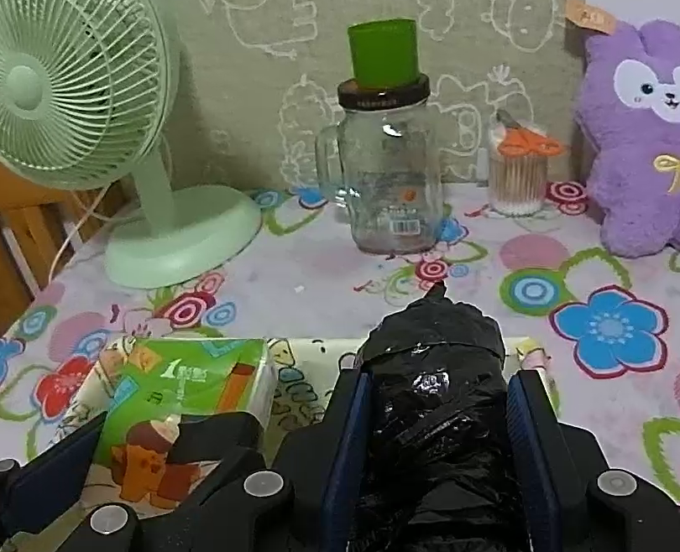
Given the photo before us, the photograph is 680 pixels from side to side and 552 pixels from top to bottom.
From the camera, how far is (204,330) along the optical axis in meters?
0.390

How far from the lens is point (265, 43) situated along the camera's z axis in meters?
0.490

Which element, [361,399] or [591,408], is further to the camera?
[591,408]

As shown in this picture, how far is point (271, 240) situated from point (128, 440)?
350 millimetres

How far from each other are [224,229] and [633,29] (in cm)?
42.6

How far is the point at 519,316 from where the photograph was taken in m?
0.340

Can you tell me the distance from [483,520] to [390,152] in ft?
1.072

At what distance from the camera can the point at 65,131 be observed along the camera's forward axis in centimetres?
33.3

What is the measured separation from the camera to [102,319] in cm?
42.4

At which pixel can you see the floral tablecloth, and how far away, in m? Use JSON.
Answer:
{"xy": [609, 327], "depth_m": 0.312}

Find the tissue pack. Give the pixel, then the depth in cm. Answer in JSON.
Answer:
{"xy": [190, 386], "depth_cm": 16.1}

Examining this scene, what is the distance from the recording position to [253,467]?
136mm

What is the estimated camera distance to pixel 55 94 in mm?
311

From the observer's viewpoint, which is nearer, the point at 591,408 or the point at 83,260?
the point at 591,408

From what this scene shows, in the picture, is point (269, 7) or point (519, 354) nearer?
point (519, 354)

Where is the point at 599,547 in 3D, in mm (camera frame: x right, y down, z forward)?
(36, 41, 61)

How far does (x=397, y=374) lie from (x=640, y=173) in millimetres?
331

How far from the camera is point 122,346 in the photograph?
0.227 meters

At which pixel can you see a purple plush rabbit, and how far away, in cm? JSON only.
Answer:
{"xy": [663, 151], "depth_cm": 33.7}

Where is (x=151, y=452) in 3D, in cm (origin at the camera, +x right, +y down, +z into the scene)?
(-6.0, 5.4, 14.6)
